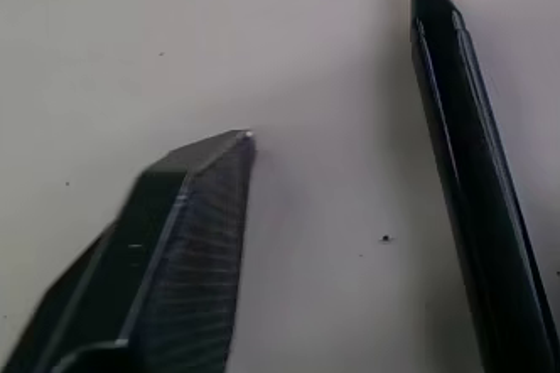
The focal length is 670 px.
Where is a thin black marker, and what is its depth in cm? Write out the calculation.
Location: (479, 223)
Edge pixels: (455, 246), (525, 227)
Apparent size = √((525 − 455)² + (246 − 227)²) = 73 px
True size ≈ 1.0 cm
Depth = focal length × true size / apparent size = 670 × 1.0 / 73 = 9.2 cm
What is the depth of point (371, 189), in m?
0.106
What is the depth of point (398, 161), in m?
0.107
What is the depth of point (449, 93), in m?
0.102
